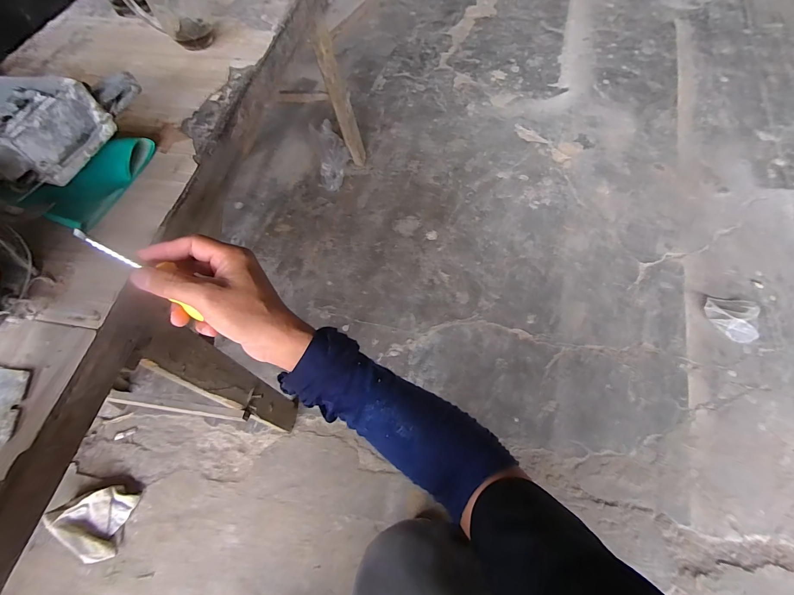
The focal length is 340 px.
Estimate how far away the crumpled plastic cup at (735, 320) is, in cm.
75.6
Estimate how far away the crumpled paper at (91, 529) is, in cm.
61.6
